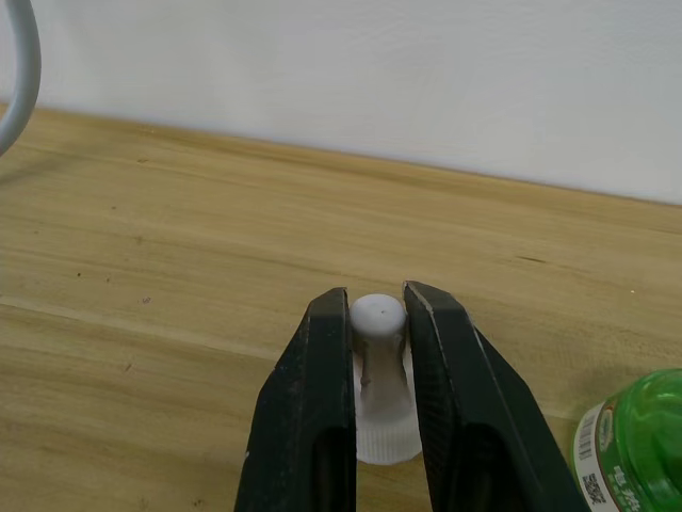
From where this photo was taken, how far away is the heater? can't see any heater
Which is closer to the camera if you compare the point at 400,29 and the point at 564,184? the point at 400,29
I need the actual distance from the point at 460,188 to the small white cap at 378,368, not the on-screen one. 19.8 cm
